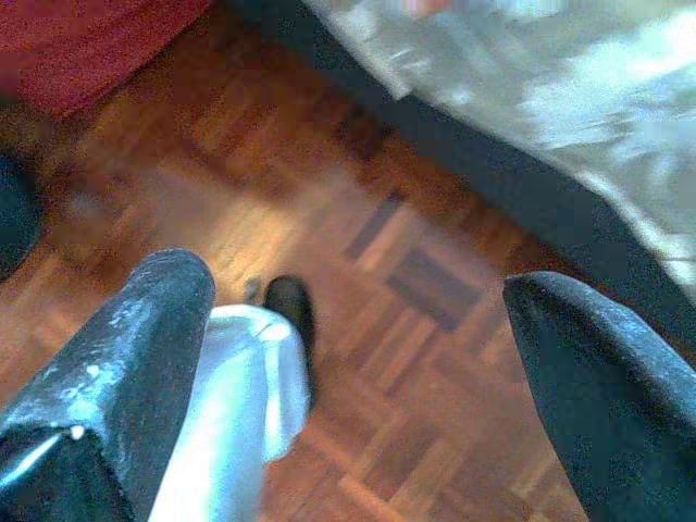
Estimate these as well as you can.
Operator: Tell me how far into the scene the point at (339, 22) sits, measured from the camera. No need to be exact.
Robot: around 39 cm
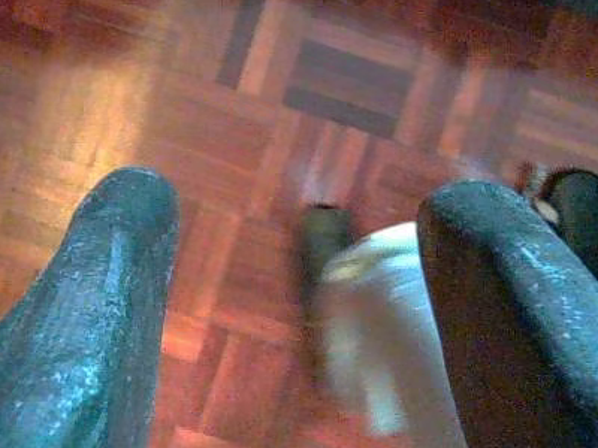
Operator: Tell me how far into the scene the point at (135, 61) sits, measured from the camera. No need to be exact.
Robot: around 65 cm
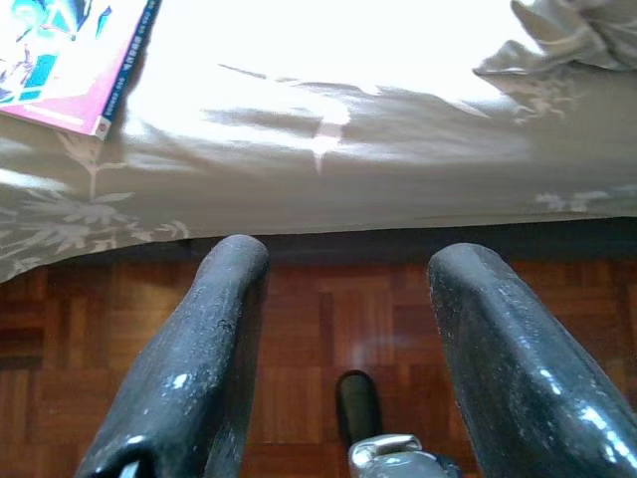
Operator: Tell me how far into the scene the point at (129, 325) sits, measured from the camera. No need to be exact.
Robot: around 73 cm
